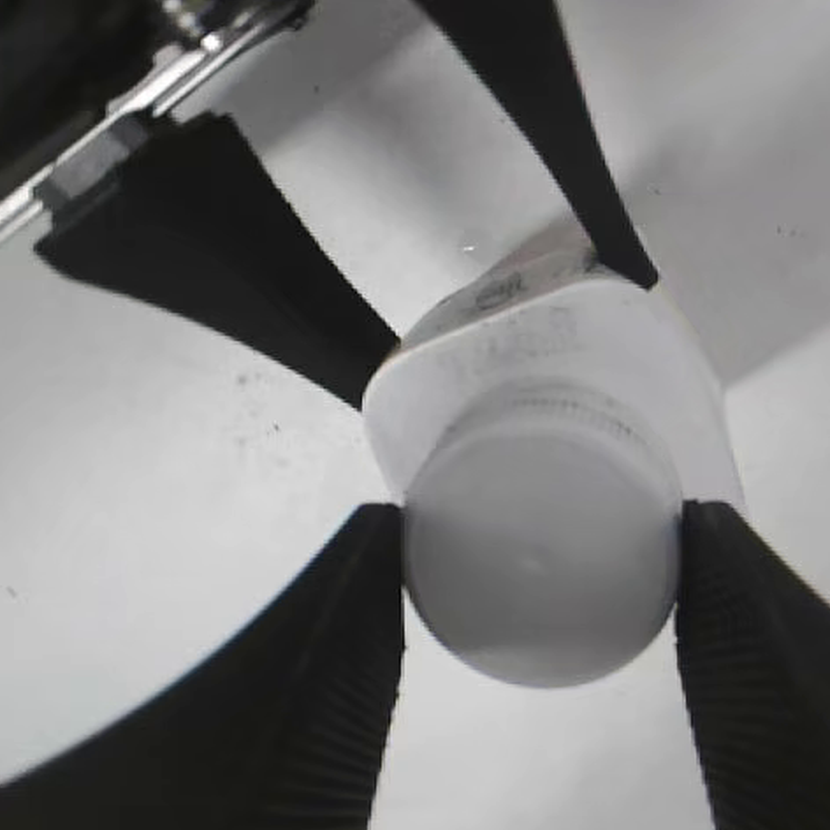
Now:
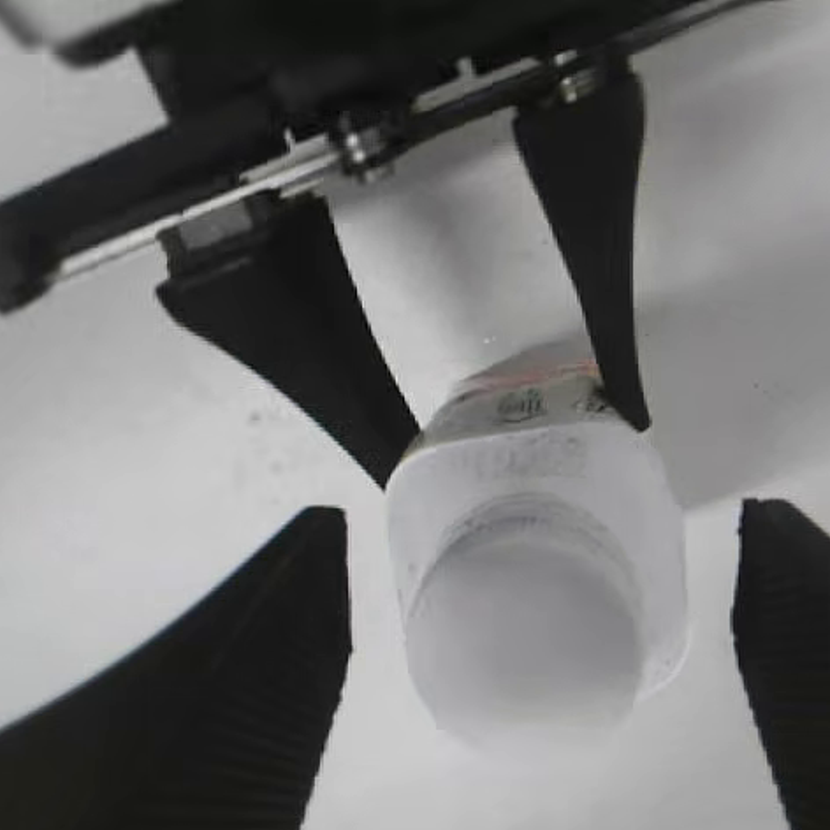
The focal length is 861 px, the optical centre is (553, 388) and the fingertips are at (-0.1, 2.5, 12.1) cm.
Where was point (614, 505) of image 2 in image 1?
[622, 374]
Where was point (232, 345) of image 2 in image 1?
[142, 291]
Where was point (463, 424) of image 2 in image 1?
[435, 324]
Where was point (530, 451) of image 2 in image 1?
[511, 333]
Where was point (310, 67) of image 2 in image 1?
out of view
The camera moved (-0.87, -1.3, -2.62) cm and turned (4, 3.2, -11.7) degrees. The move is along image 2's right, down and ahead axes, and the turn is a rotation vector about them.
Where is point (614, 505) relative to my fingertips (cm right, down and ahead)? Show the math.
Match in image 1: (622, 374)
Lens distortion: small
Corrected for the turn = (622, 374) rotated by (-4, -3.2, 11.7) degrees = (569, 443)
Parallax in y = 443 - 505 = -62 px
Pixels from centre = 443 - 388 = 55 px
Depth = (focal length * move down - pixels from centre * move ahead) / parallax = (861 * (-1.3) - 55 * (-2.62)) / (-62) = (-1119.3 - (-144.1)) / (-62) = -975.2 / (-62) = 15.7 cm
Right of the camera = (x - centre x) * depth / focal length = (614 - 553) * 15.7 / 861 = 1.1 cm
Down from the camera = (y - centre y) * depth / focal length = (505 - 388) * 15.7 / 861 = 2.1 cm
Offset = (right, down, depth) - fingertips = (1.1, 2.1, 15.7) - (-0.1, 2.5, 12.1) = (1.2, -0.4, 3.6) cm
Between the fingers? no
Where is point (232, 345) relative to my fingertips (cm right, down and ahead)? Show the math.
Match in image 1: (142, 291)
Lens distortion: small
Corrected for the turn = (142, 291) rotated by (-4, -3.2, 11.7) degrees = (109, 262)
Parallax in x = 109 - 232 = -123 px
Pixels from centre = 109 - 553 = -444 px
Depth = (focal length * move right - pixels from centre * move ahead) / parallax = (861 * (-0.87) - (-444) * (-2.62)) / (-123) = (-749.07 - 1163.28) / (-123) = -1912.35 / (-123) = 15.5 cm
Right of the camera = (x - centre x) * depth / focal length = (232 - 553) * 15.5 / 861 = -5.8 cm
Down from the camera = (y - centre y) * depth / focal length = (345 - 388) * 15.5 / 861 = -0.8 cm
Offset = (right, down, depth) - fingertips = (-5.8, -0.8, 15.5) - (-0.1, 2.5, 12.1) = (-5.7, -3.3, 3.4) cm
Between the fingers? no
